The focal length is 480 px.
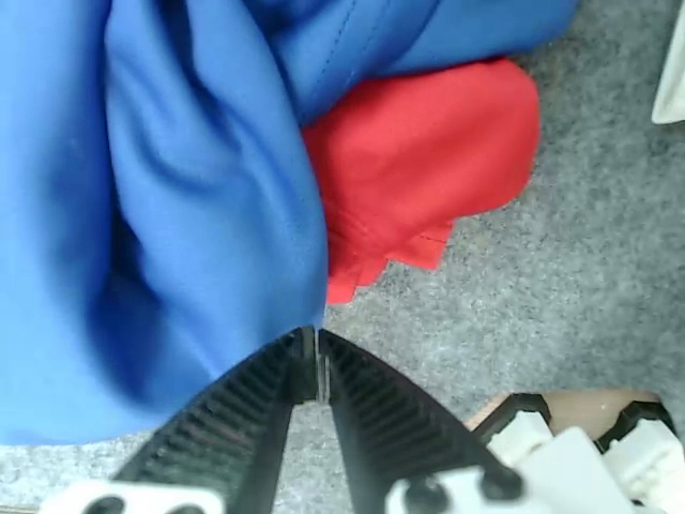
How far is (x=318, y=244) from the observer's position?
0.122 meters

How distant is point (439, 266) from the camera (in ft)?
0.604

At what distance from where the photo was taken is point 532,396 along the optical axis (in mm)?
213

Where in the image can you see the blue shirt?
(140, 193)

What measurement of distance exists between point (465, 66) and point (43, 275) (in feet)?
0.356

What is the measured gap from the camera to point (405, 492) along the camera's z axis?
7.4cm

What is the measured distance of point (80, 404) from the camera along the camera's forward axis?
0.115 metres

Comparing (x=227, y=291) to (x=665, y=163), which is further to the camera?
(x=665, y=163)

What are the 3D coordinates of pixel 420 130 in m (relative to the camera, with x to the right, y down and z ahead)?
(0.021, -0.033, 0.126)

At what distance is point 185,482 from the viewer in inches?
3.06

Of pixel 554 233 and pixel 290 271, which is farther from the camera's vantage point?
pixel 554 233

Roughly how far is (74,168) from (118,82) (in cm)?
2.0

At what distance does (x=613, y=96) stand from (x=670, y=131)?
0.083 ft

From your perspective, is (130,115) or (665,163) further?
(665,163)

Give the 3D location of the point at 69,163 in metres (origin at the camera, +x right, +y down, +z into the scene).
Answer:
(-0.055, -0.019, 0.098)

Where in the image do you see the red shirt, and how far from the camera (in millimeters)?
(428, 161), 129 millimeters

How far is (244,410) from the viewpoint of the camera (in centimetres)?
9.5

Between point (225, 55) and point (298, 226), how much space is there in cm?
4.1

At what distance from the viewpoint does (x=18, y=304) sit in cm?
10.5
